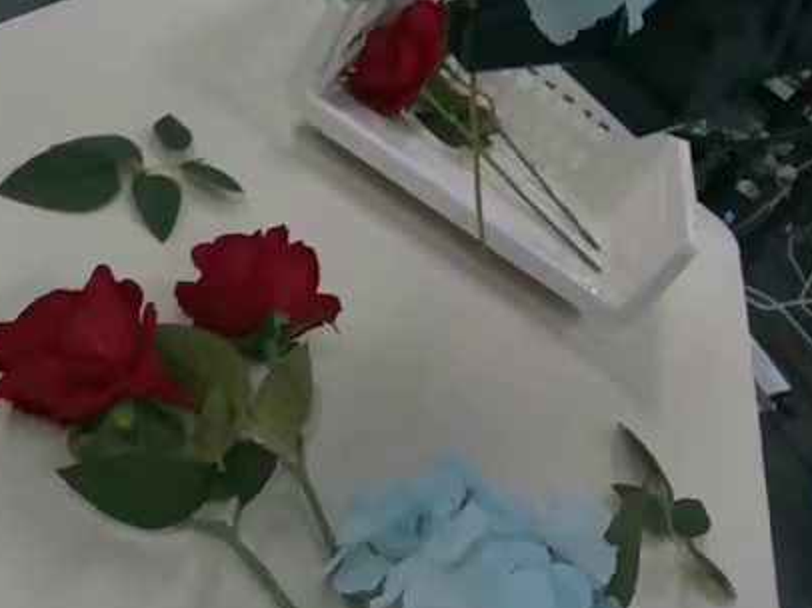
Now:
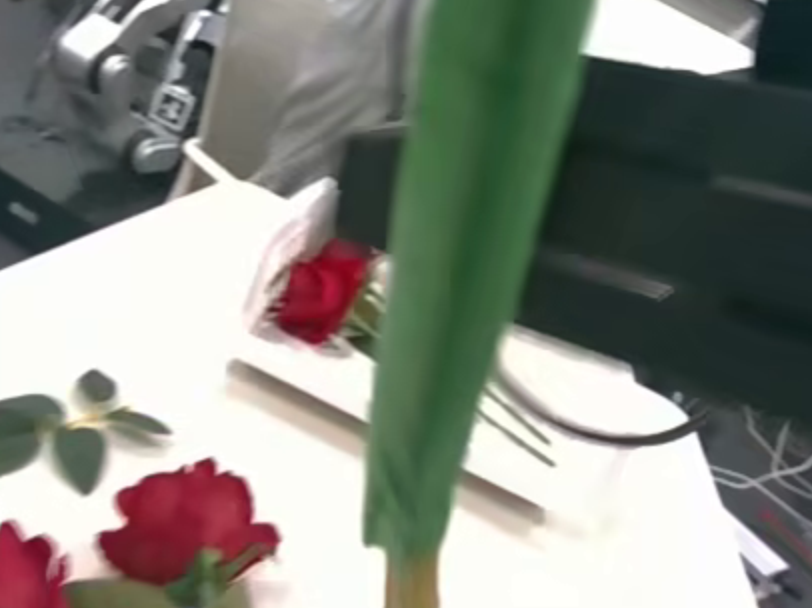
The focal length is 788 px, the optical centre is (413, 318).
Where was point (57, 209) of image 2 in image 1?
out of view
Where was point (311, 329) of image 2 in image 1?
[382, 99]
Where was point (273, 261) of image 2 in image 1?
[353, 22]
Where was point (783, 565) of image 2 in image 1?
[786, 386]
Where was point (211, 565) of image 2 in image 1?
[278, 326]
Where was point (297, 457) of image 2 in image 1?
[357, 229]
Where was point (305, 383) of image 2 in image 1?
[372, 156]
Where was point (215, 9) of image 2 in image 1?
out of view
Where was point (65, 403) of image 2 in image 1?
[142, 147]
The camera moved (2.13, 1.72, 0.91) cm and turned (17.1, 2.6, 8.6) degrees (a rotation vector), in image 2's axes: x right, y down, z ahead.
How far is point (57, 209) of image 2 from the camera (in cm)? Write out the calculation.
Match in image 1: out of view, so can't triangulate
Estimated depth: about 217.1 cm
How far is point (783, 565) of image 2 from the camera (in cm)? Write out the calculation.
Match in image 1: (786, 386)
Lens distortion: small
With the camera's turn undone = (786, 386) rotated by (-17.1, -2.6, -8.6) degrees = (789, 573)
Parallax in y = 573 - 565 = 8 px, too small to triangulate
Estimated depth: about 244.0 cm
